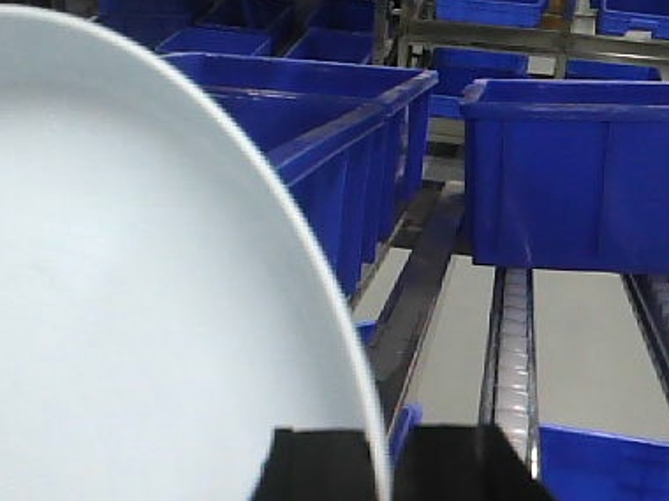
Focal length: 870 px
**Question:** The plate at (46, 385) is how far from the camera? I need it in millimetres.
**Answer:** About 157 mm.

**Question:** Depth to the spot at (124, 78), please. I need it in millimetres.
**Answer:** About 152 mm.

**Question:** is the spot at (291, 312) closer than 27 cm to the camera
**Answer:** Yep.

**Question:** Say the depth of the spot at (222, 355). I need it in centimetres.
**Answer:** About 14.8 cm.

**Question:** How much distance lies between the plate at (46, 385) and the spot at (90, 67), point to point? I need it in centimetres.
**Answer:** About 5.6 cm.

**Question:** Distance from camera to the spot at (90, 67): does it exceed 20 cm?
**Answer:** Nope.

